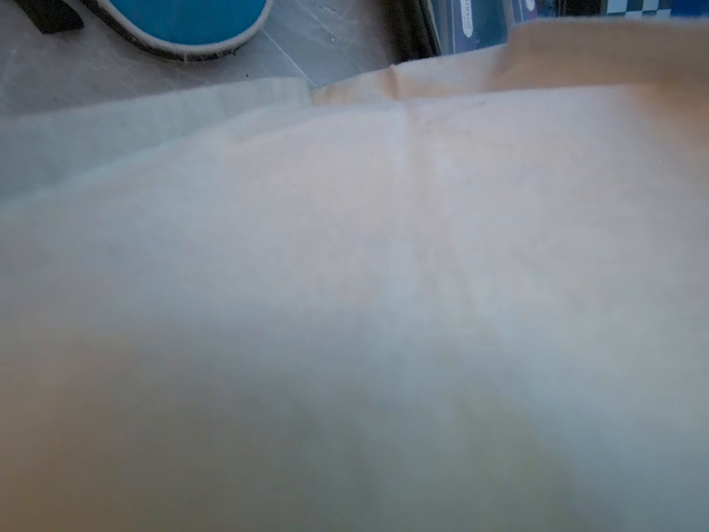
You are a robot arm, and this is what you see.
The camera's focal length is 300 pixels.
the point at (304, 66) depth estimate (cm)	19
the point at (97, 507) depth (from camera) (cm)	7
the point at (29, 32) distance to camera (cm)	13
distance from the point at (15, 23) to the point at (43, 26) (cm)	1
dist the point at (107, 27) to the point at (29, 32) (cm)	3
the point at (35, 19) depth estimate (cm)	13
